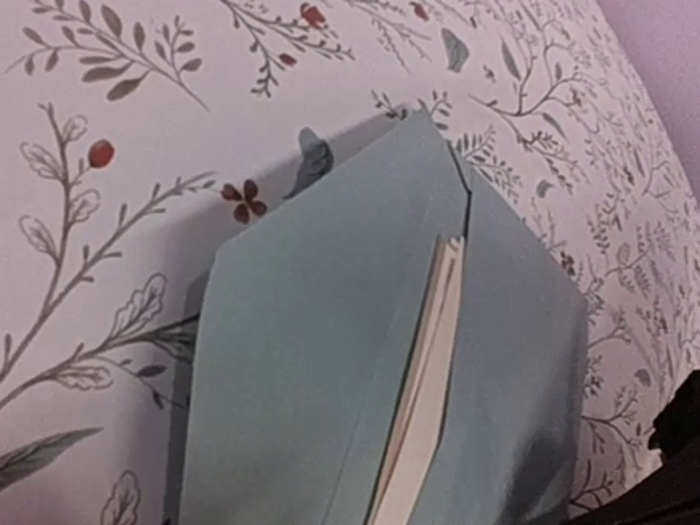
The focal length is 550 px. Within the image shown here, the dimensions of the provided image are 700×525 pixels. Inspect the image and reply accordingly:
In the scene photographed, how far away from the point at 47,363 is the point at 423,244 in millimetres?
116

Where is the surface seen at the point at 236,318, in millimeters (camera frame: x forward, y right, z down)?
(119, -25, 12)

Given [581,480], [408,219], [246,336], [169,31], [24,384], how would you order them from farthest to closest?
[581,480], [408,219], [169,31], [246,336], [24,384]

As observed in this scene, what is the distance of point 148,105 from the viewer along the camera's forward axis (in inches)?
5.03

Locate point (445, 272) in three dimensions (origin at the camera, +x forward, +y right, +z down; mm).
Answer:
(174, 31, 3)

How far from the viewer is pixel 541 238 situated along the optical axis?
0.781 feet

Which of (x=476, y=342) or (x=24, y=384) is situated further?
(x=476, y=342)

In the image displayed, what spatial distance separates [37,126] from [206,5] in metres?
0.071

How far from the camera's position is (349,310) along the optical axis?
0.467 ft

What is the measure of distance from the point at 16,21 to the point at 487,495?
7.48 inches

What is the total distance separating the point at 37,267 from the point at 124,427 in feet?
0.122

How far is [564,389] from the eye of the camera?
0.684ft

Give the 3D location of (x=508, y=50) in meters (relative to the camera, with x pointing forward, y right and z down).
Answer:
(0.295, 0.093, -0.123)

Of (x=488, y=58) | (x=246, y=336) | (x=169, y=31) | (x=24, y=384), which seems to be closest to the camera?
(x=24, y=384)

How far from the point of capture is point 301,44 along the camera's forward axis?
0.174 meters

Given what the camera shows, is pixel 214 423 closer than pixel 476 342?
Yes

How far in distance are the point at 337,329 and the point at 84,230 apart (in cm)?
6.6

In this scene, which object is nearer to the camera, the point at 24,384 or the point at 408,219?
the point at 24,384

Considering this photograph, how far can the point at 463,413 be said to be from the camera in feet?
0.526

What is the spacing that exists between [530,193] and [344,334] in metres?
0.146

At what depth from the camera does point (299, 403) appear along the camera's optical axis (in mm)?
124

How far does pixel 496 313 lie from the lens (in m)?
0.187

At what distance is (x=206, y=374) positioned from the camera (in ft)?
0.360
